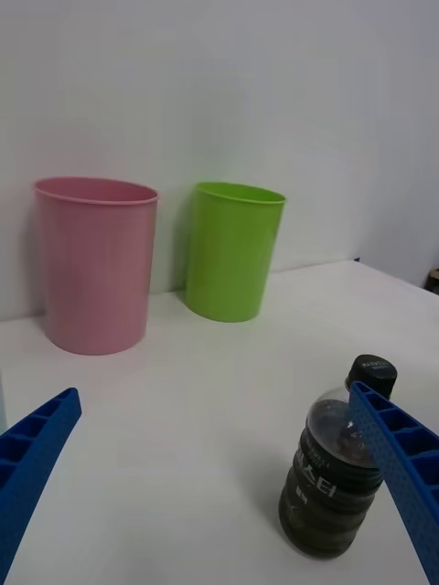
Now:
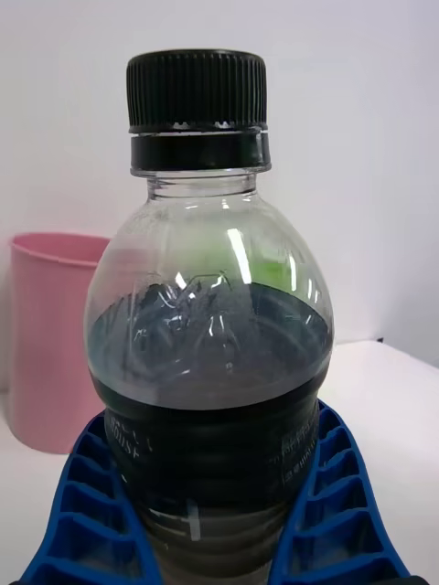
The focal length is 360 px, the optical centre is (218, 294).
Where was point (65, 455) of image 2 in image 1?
[97, 356]
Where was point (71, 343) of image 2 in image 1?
[94, 267]
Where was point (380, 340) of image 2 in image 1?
[357, 260]
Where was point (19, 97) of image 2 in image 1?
[19, 53]
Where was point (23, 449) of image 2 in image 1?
[64, 353]
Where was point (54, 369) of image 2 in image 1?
[82, 289]
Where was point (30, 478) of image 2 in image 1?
[75, 371]
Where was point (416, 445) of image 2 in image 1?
[375, 338]
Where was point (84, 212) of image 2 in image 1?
[86, 156]
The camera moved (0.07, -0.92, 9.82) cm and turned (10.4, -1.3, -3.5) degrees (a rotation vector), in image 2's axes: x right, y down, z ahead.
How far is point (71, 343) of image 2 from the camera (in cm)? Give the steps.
Match in image 1: (94, 267)
Lens distortion: small
With the camera's turn undone = (94, 267) rotated by (-10.4, 1.3, 3.5) degrees = (103, 325)
Shift in x = 103 - 71 = 32 px
Pixels from centre = 103 - 218 = -115 px
Depth = (focal length * move right - pixels from centre * move ahead) / shift = (360 * 0.07 - (-115) * 9.82) / 32 = (25.2 - (-1129.3)) / 32 = 1154.5 / 32 = 36.1 cm
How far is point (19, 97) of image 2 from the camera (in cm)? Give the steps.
Match in image 1: (19, 53)
Lens distortion: small
With the camera's turn undone = (19, 53) rotated by (-10.4, 1.3, 3.5) degrees = (60, 130)
Shift in x = 60 - 19 = 41 px
Pixels from centre = 60 - 218 = -158 px
Depth = (focal length * move right - pixels from centre * move ahead) / shift = (360 * 0.07 - (-158) * 9.82) / 41 = (25.2 - (-1551.56)) / 41 = 1576.76 / 41 = 38.5 cm
